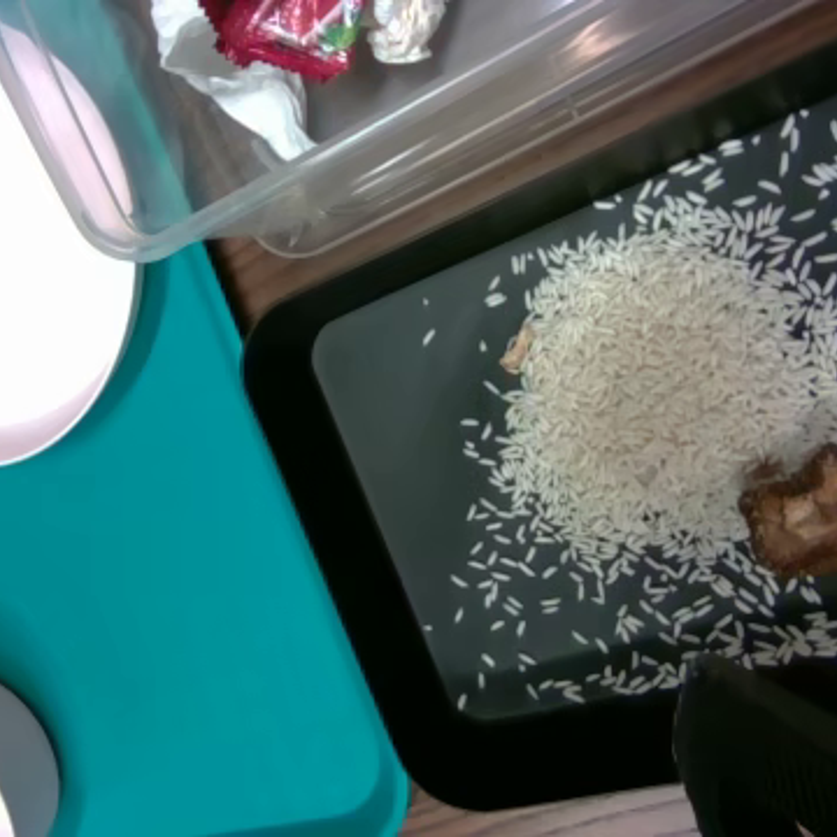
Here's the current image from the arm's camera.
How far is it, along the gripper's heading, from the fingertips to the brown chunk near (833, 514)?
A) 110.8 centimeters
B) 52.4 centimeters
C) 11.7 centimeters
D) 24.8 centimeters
C
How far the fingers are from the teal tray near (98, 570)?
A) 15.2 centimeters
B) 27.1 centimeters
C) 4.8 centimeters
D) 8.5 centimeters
B
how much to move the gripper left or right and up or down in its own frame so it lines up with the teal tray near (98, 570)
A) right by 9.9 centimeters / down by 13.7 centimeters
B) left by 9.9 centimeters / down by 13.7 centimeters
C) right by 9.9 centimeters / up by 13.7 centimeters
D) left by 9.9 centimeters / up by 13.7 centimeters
B
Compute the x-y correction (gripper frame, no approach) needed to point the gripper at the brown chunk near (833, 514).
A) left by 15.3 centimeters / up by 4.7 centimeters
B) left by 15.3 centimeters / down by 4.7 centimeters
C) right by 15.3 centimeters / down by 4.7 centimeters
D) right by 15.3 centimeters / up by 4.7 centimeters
C
